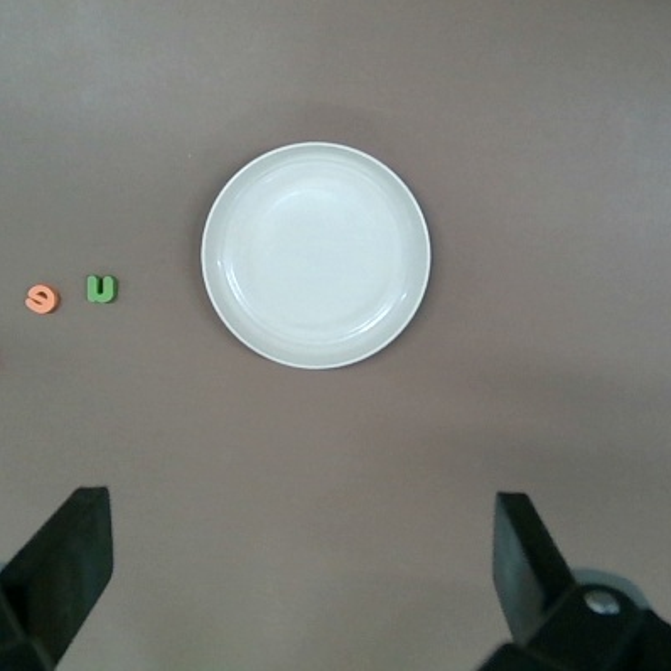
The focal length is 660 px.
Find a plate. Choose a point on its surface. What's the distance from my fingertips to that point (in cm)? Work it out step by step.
Where the fingertips would meet: pixel (308, 506), depth ≈ 16.4 cm
Plate: pixel (316, 241), depth ≈ 58.3 cm
Ahead = object depth − fingertip depth = 58.3 − 16.4 = 41.9 cm
Right of the fingertips ≈ -2.1 cm
Down from the fingertips ≈ -8.4 cm
Straight-line distance = √(ahead² + right² + down²) = √(41.9² + (-2.1)² + (-8.4)²) = 42.8 cm
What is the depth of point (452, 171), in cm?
58.5
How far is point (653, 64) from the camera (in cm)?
57.6
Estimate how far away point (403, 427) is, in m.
0.614
